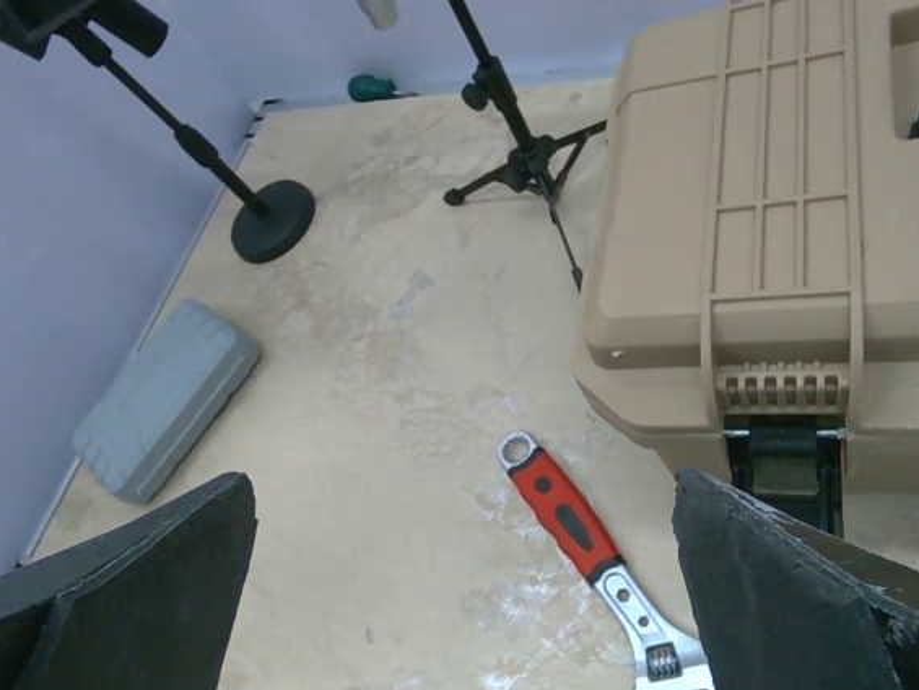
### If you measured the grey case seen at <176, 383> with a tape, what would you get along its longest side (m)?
0.195

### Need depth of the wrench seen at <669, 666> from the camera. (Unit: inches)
16.9

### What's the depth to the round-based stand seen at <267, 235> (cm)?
79.1

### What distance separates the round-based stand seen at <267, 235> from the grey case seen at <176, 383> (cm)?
20.5

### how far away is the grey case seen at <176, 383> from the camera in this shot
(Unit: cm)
69.1

